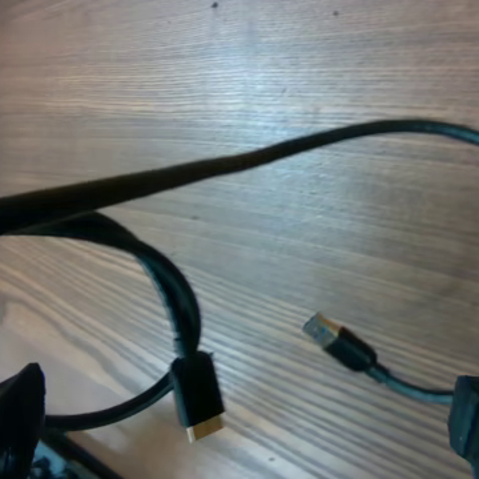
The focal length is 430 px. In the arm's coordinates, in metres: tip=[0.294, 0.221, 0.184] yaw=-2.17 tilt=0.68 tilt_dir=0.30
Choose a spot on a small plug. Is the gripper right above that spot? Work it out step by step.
Small plug: at (200, 406)
Spot straight below the gripper: (427, 290)
Gap right in the image ≈ -0.044 m
Gap up in the image ≈ -0.024 m
Image right, in the arm's axes = (cos(yaw), sin(yaw)) = (cos(-2.17), sin(-2.17)) = (-0.564, -0.826)
Image up, in the arm's axes = (-sin(yaw), cos(yaw)) = (0.826, -0.564)
Move = gap right × image right + gap up × image up = -0.044 × (-0.564, -0.826) + (-0.024) × (0.826, -0.564) = (0.005, 0.050) m
Target = tip + move = (0.294, 0.221) + (0.005, 0.050) = (0.299, 0.271) m
Distance to move = √(0.005² + 0.050²) = 0.050 m
Lined up (within 0.02 m)? 0.050 ≥ 0.02, so no
